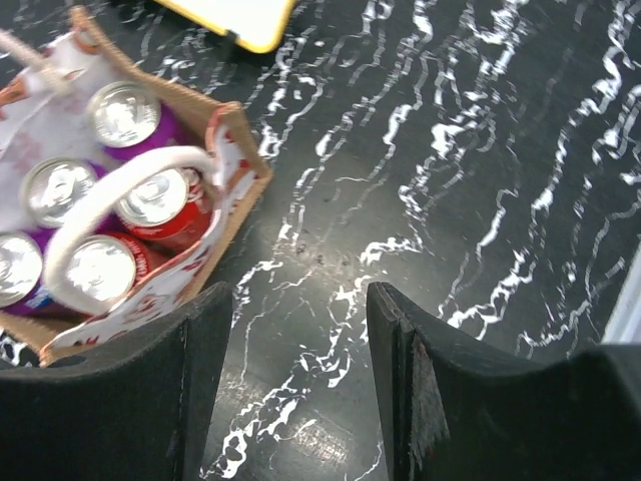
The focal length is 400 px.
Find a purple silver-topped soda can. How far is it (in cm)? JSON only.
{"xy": [130, 120], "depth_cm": 29.6}
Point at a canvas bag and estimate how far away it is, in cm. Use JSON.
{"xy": [43, 120], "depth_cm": 29.5}
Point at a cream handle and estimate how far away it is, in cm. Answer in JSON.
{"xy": [116, 184], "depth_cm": 14.9}
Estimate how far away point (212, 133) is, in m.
0.254
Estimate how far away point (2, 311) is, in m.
0.265
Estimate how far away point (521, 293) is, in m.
0.397
